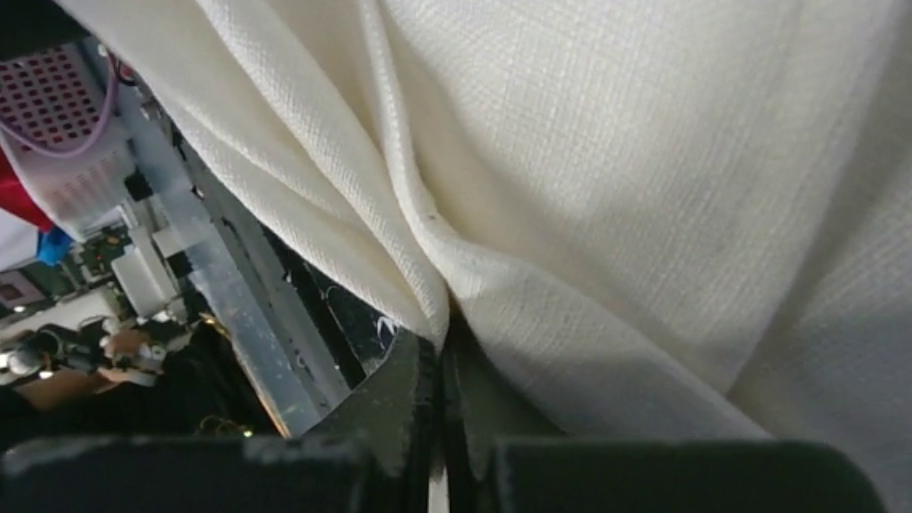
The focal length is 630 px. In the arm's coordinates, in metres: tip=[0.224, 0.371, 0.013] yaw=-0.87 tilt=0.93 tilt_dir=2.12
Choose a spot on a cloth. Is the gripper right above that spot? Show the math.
Cloth: pixel (607, 98)
Where the gripper would land: (440, 321)
Error right in the image ≈ 0.038 m
Error up in the image ≈ 0.078 m
Image right, in the arm's axes = (cos(yaw), sin(yaw)) = (cos(-0.87), sin(-0.87)) = (0.645, -0.764)
Image up, in the arm's axes = (-sin(yaw), cos(yaw)) = (0.764, 0.645)
Move = error right × image right + error up × image up = 0.038 × (0.645, -0.764) + 0.078 × (0.764, 0.645) = (0.084, 0.021) m
Goal = tip + move = (0.224, 0.371) + (0.084, 0.021) = (0.308, 0.392) m
Length of the move = √(0.084² + 0.021²) = 0.087 m
Lined up (within 0.02 m)? 0.087 ≥ 0.02, so no
